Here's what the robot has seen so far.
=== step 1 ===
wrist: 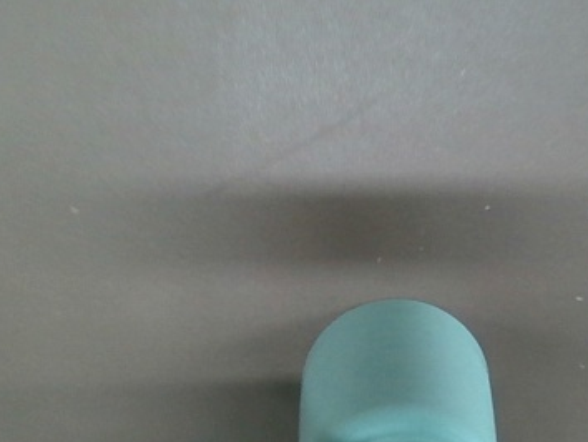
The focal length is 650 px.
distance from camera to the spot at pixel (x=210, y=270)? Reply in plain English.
As far as I can tell, the spot at pixel (x=210, y=270) is 254 mm from the camera.

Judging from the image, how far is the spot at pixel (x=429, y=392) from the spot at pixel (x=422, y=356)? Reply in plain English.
The actual distance between the spot at pixel (x=429, y=392) and the spot at pixel (x=422, y=356) is close to 25 mm.

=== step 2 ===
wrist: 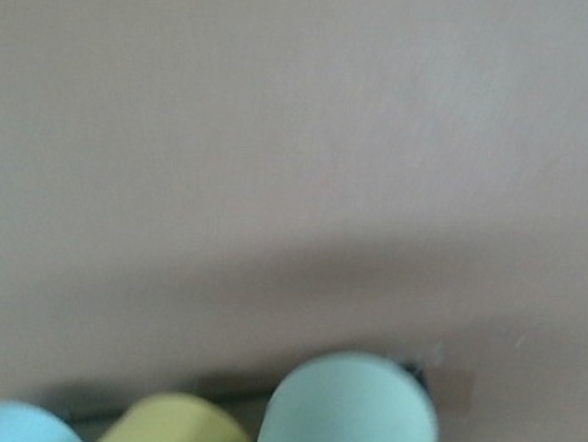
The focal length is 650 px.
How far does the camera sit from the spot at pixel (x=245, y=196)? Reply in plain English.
In camera coordinates, the spot at pixel (x=245, y=196) has a depth of 349 mm.

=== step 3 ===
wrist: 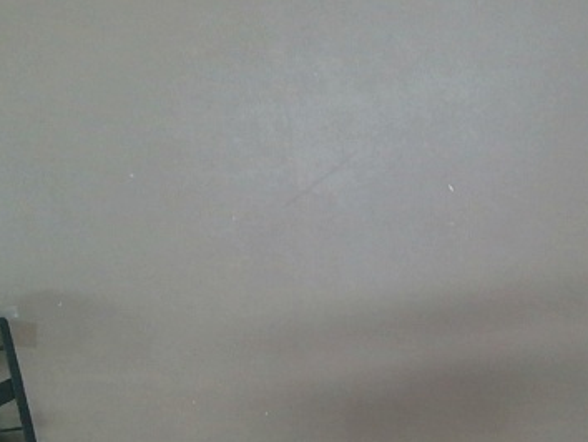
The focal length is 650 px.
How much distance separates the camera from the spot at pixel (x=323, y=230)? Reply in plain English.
Seen from the camera, the spot at pixel (x=323, y=230) lies at a depth of 586 mm.

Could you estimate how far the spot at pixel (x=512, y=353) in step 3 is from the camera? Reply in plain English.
The distance from the camera to the spot at pixel (x=512, y=353) in step 3 comes out to 564 mm.

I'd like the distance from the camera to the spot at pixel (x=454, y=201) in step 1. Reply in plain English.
The distance from the camera to the spot at pixel (x=454, y=201) in step 1 comes out to 238 mm.

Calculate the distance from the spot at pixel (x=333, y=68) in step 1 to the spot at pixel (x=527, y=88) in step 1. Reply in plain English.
In the real scene, the spot at pixel (x=333, y=68) in step 1 and the spot at pixel (x=527, y=88) in step 1 are separated by 71 mm, point to point.

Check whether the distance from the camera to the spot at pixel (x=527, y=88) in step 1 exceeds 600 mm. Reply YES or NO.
NO

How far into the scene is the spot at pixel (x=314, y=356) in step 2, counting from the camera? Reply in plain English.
Along the camera's viewing axis, the spot at pixel (x=314, y=356) in step 2 is 350 mm out.

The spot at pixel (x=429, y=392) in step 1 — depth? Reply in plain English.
The spot at pixel (x=429, y=392) in step 1 is at a depth of 186 mm.

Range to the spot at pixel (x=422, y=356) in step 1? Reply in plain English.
Measured from the camera, the spot at pixel (x=422, y=356) in step 1 is 210 mm away.

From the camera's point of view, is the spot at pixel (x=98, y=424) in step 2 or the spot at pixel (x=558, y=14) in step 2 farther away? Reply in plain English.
Checking the spot at pixel (x=558, y=14) in step 2 against the spot at pixel (x=98, y=424) in step 2, the farther from the camera turns out to be the spot at pixel (x=98, y=424) in step 2.

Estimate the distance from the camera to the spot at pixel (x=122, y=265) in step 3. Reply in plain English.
From where the picture was taken, the spot at pixel (x=122, y=265) in step 3 is about 615 mm away.

